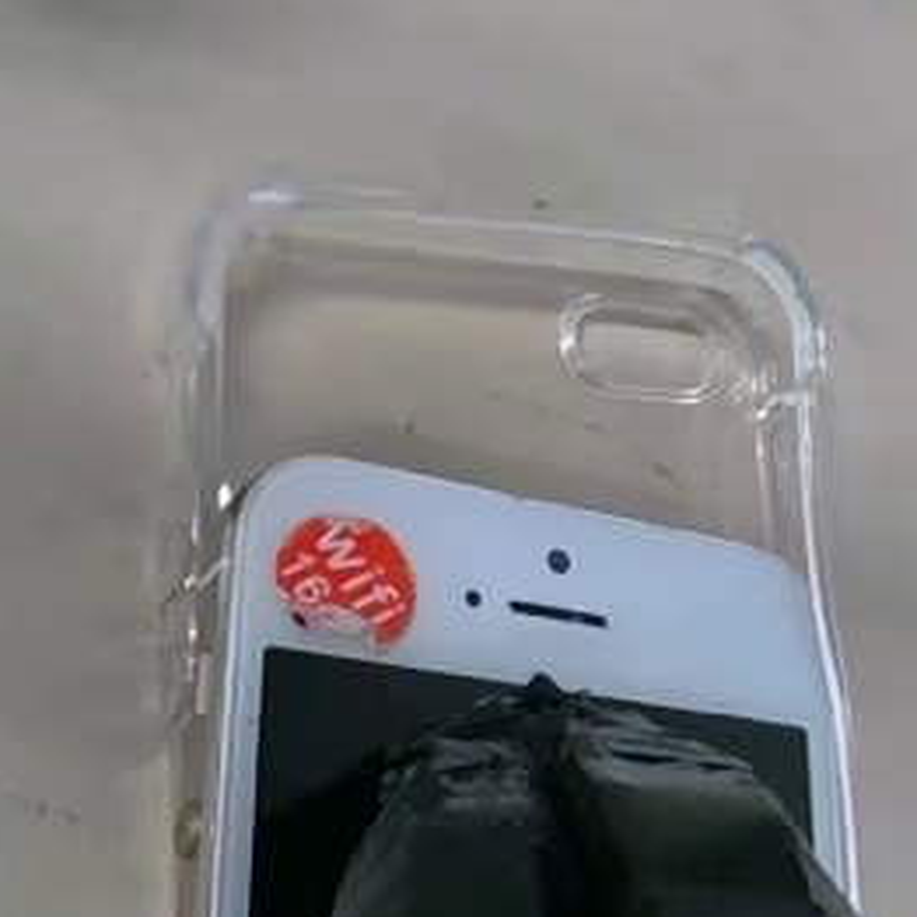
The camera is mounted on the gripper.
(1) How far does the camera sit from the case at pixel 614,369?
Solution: Around 130 millimetres.
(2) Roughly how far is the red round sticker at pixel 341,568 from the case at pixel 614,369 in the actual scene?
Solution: Around 40 millimetres.
